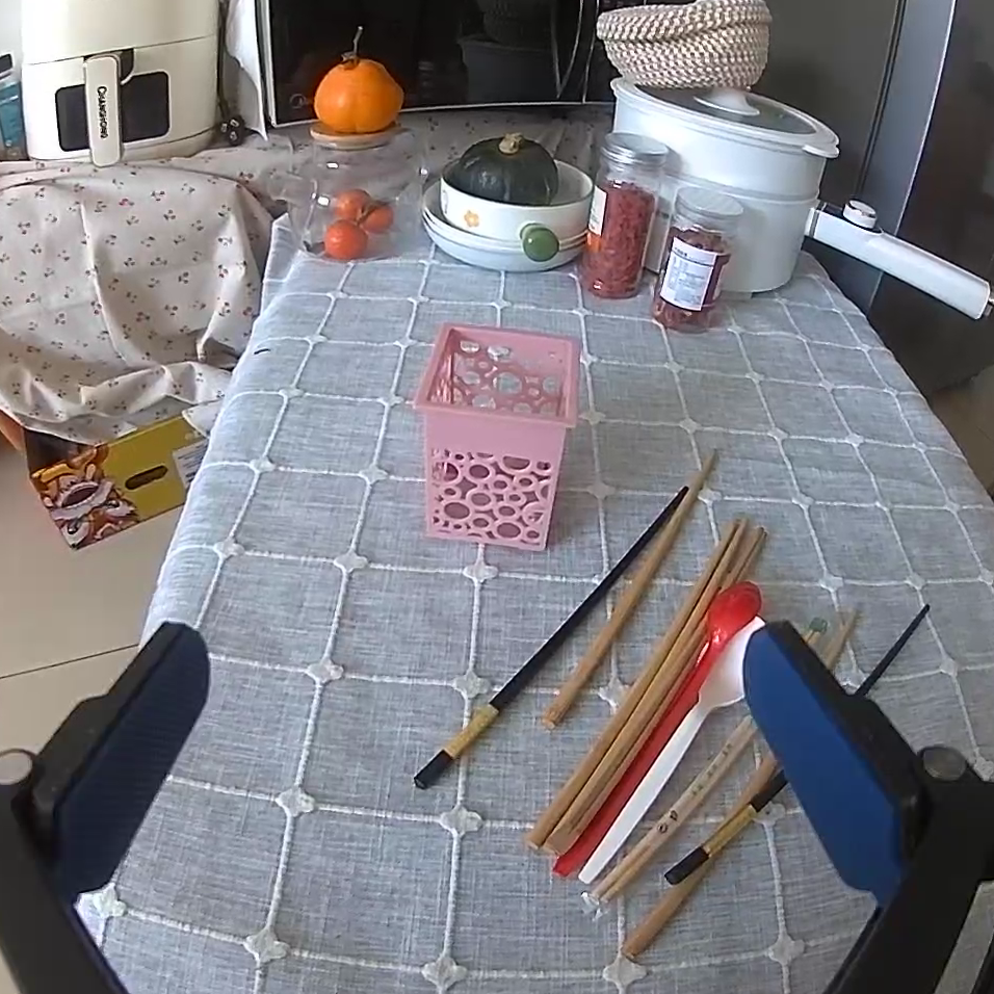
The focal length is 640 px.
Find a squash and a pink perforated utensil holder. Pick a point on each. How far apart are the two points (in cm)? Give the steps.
Squash: pixel (509, 167), depth ≈ 55.3 cm
Pink perforated utensil holder: pixel (527, 417), depth ≈ 29.6 cm
Difference across the image ≈ 24.6 cm
Depth difference = 55.3 - 29.6 = 25.7 cm
Distance = √(difference across the image² + depth difference²) = √(24.6² + 25.7²) = 35.6 cm
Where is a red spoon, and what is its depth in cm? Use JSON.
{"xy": [735, 604], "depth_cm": 31.1}
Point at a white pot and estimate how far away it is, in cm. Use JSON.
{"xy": [758, 149], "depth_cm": 46.6}
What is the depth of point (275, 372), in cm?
46.2
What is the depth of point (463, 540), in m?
0.362
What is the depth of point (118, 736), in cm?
7.1
